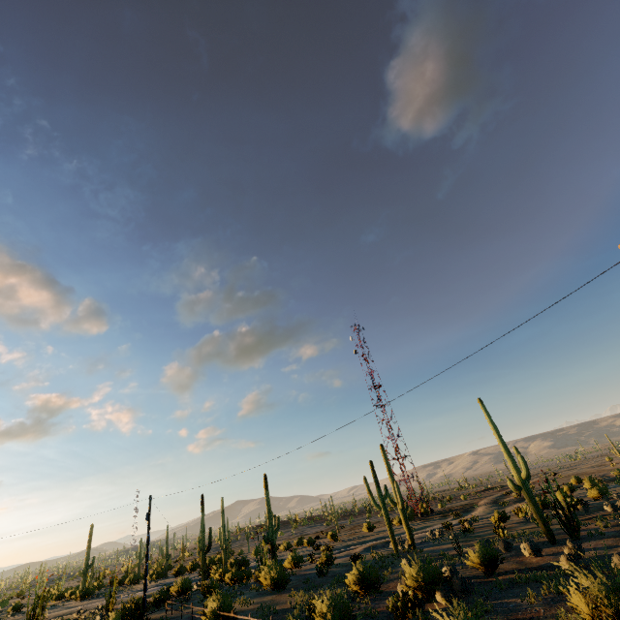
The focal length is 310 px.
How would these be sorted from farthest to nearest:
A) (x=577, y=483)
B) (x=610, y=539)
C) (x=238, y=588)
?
1. (x=577, y=483)
2. (x=238, y=588)
3. (x=610, y=539)

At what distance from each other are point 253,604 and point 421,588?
14635mm

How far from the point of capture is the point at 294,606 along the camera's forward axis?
19.5 metres

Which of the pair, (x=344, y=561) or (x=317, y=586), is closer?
(x=317, y=586)

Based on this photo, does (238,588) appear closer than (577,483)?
Yes

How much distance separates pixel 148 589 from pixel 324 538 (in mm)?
47167

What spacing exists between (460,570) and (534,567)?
4.60m

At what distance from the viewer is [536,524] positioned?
97.0 ft

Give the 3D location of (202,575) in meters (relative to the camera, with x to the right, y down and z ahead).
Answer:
(-11.64, 28.92, 33.72)

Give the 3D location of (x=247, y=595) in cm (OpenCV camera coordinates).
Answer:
(-529, 2414, 2623)

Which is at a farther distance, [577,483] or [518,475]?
[577,483]

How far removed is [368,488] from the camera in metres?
32.3

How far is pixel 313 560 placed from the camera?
36312 millimetres

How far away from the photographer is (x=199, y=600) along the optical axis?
28.8 m

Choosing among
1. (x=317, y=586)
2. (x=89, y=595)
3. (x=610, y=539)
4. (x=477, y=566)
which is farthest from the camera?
(x=89, y=595)

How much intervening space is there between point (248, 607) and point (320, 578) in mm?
6918

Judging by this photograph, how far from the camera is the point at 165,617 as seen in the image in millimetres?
24828

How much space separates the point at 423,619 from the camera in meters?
13.0

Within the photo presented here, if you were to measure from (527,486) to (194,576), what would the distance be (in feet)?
170

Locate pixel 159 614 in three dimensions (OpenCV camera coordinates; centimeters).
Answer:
(-1279, 2586, 2631)

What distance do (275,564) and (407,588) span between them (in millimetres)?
18192

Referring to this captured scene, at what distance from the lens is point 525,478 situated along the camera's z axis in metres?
23.5

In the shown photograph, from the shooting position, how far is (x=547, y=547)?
21328 mm
